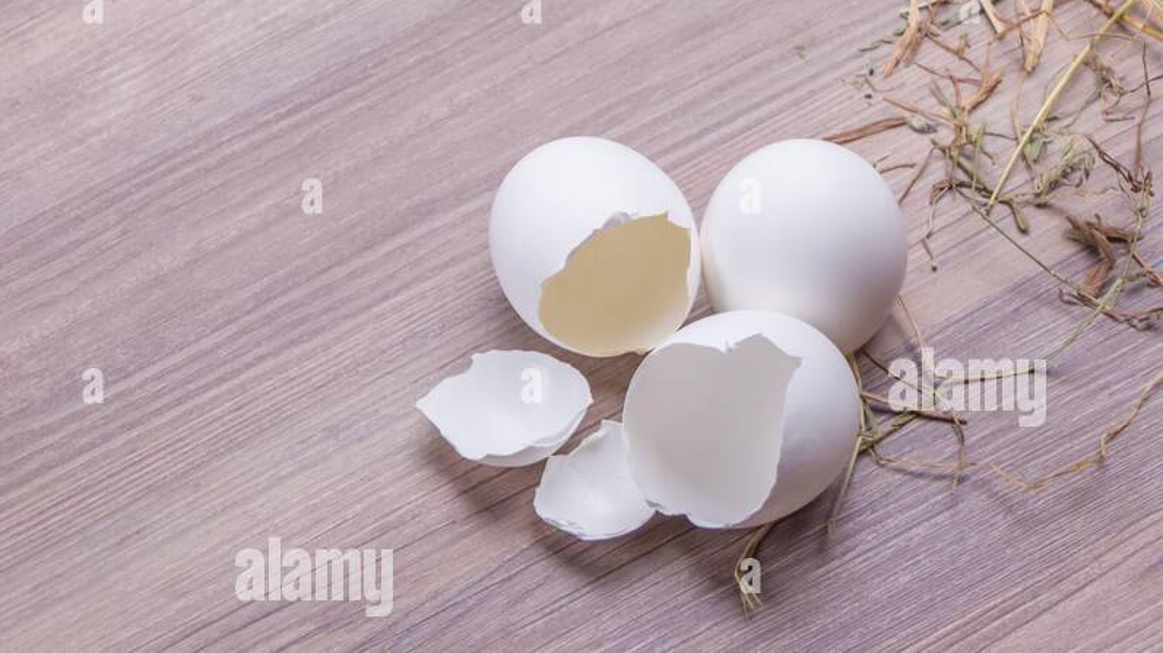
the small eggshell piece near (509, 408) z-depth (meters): 0.565
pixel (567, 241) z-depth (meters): 0.548
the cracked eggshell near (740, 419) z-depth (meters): 0.534
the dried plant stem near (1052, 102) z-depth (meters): 0.588
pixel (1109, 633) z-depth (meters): 0.561
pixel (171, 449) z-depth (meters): 0.574
